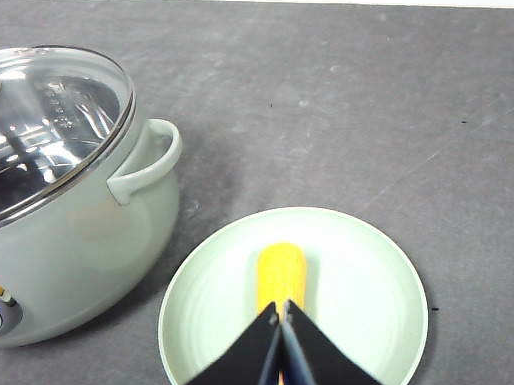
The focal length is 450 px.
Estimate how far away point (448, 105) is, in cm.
51.6
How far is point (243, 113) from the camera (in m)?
0.55
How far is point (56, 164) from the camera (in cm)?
44.9
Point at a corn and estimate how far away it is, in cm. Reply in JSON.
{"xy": [282, 272], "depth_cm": 34.0}
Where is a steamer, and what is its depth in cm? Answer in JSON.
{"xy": [63, 247], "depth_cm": 30.0}
